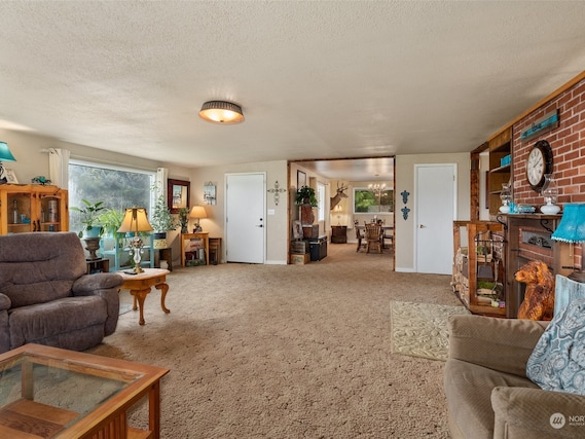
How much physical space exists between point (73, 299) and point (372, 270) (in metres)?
4.70

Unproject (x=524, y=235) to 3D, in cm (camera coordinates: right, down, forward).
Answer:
(242, 17, 308)

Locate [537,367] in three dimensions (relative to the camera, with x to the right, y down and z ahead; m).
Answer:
(1.07, 0.65, 1.30)

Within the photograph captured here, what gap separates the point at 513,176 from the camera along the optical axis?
3575 mm

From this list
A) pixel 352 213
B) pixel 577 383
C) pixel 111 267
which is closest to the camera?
pixel 577 383

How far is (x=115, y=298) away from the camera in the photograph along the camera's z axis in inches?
109

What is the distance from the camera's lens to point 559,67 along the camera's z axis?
7.23 feet

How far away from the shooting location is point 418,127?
3.81 meters

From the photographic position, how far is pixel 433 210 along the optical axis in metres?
5.58

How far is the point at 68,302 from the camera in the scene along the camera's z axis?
2.50 m

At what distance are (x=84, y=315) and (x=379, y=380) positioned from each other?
7.74ft

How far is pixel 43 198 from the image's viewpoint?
4026 millimetres

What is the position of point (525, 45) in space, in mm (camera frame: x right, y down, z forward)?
(1511, -1124, 1916)

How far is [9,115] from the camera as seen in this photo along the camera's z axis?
332cm

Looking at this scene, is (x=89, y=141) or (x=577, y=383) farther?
(x=89, y=141)

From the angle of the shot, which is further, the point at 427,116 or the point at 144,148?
the point at 144,148

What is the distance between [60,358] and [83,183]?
4130mm

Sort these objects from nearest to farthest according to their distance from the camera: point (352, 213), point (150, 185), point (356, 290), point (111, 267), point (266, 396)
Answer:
point (266, 396) → point (356, 290) → point (111, 267) → point (150, 185) → point (352, 213)

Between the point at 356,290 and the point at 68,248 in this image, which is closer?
the point at 68,248

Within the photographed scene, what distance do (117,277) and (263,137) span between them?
2.63 m

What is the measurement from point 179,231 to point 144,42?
518 cm

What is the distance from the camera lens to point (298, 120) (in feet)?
11.7

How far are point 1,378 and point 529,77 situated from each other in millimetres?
4021
